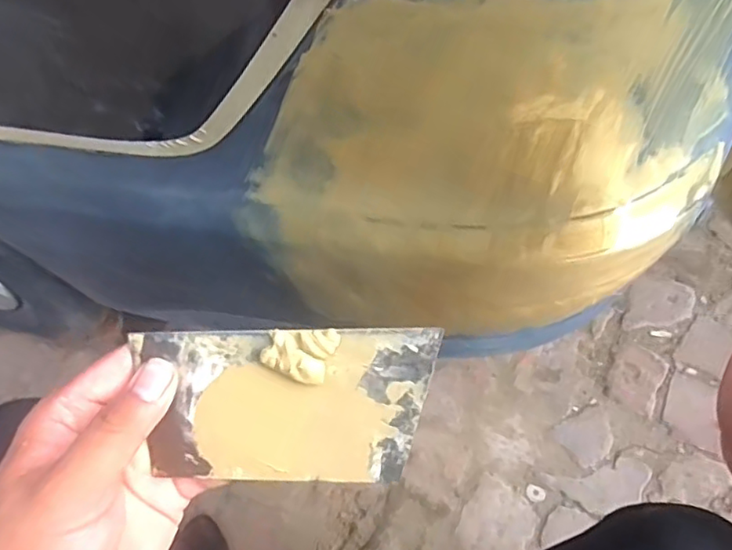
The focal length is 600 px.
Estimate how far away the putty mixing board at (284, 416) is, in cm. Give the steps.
Endpoints: (132, 365), (434, 365)
Real size ≈ 13.9 cm
Apparent size = 434 − 132 = 302 px
Depth = focal length × real size ÷ apparent size = 600 × 13.9 ÷ 302 = 27.6 cm
